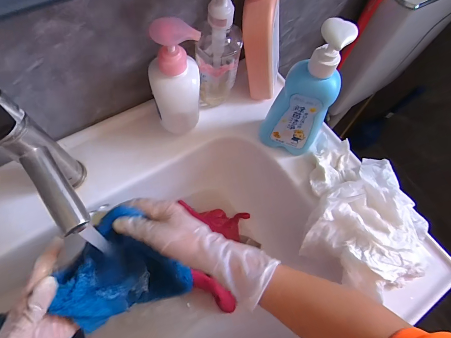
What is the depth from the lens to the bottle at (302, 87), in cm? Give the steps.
Opposite edges: (345, 20), (279, 147)
Physical span parallel to the image plane ≈ 18.9 cm
Span in the image = √((345 - 279)² + (147 - 20)²) = 143 px
Focal length ≈ 260 px
Depth = focal length · physical span / span in the image = 260 · 18.9 / 143 = 34.4 cm
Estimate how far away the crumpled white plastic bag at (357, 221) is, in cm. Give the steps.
Opposite edges: (347, 140), (347, 285)
Physical span parallel to the image plane ≈ 21.6 cm
Span in the image = 285 - 140 = 145 px
Depth = focal length · physical span / span in the image = 260 · 21.6 / 145 = 38.7 cm
